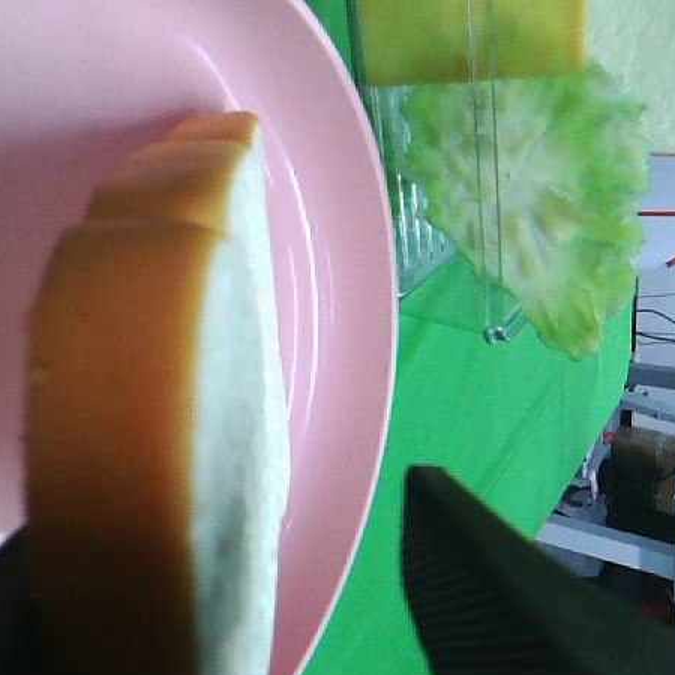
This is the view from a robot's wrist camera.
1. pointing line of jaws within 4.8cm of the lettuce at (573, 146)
No.
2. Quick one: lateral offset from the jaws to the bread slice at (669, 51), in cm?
Estimate: 16.6cm to the right.
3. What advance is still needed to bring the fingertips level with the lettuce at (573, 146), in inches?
Roughly 4.5in ahead of the tips.
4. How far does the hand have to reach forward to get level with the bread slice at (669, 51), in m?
About 0.209m, forward only.
